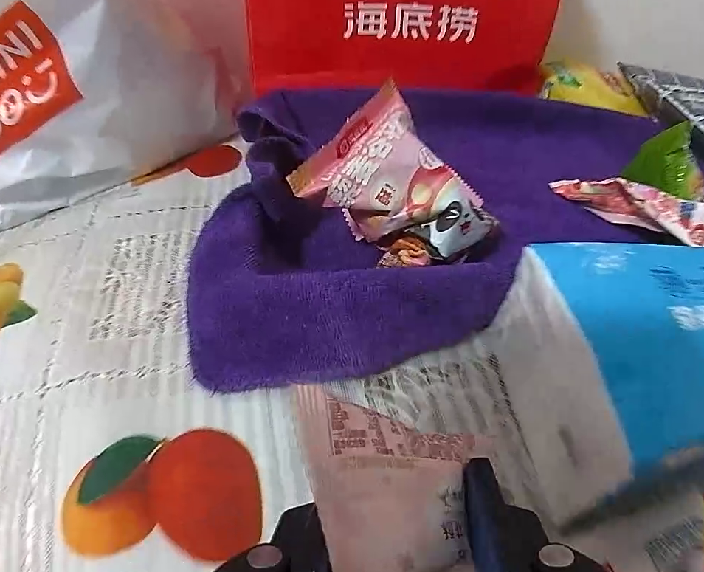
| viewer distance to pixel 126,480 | 14 cm. |
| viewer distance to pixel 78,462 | 15 cm. |
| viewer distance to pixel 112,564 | 12 cm. |
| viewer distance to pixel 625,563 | 9 cm. |
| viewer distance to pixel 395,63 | 31 cm. |
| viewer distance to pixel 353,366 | 17 cm. |
